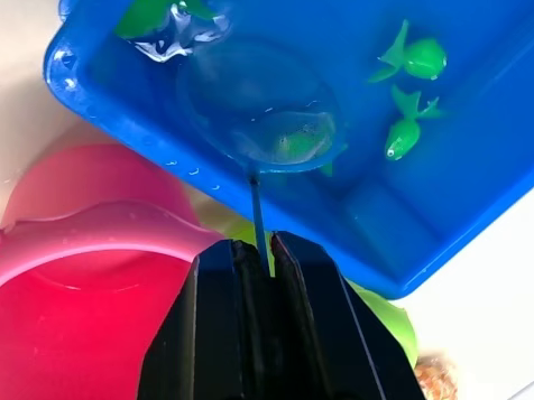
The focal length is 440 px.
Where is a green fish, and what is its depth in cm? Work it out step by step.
Location: (405, 133)
Endpoints: (411, 148), (418, 90)
Apparent span = √((418 − 411)² + (148 − 90)²) = 58 px
Actual span ≈ 2.9 cm
Distance from the camera = focal length × actual span ÷ apparent span = 440 × 2.9 ÷ 58 = 22.0 cm
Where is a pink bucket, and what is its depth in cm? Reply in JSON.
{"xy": [61, 296], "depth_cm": 20.6}
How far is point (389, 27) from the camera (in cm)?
19.5
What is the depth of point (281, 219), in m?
0.161
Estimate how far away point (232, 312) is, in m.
0.065
